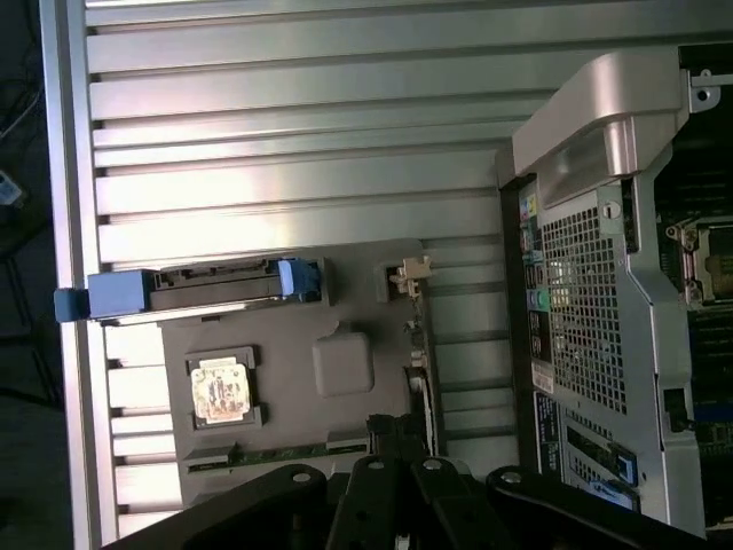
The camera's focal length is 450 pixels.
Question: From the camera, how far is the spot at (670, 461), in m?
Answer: About 0.203 m.

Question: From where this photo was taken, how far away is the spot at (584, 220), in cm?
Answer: 25.7 cm from the camera.

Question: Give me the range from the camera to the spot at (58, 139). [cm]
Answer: Somewhere near 37.0 cm.

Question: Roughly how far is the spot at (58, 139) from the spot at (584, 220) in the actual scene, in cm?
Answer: It's about 40.4 cm.

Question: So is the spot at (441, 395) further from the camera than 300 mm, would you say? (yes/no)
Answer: yes

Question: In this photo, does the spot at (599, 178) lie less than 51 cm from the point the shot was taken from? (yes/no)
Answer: yes

